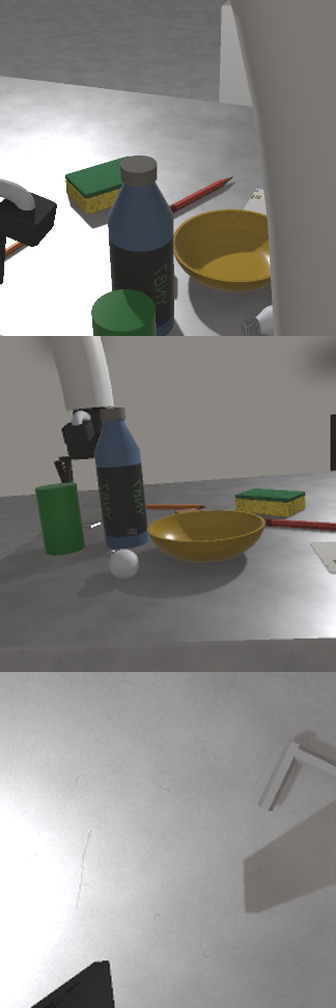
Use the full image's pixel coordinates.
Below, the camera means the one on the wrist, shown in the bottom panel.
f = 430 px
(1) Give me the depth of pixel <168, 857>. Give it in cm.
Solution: 14.2
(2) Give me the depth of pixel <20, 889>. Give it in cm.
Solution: 15.7
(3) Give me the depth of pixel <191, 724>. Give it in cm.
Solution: 12.9
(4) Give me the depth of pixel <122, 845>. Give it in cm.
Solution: 14.4
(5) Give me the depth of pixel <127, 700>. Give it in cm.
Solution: 13.2
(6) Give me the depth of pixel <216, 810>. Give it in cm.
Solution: 13.4
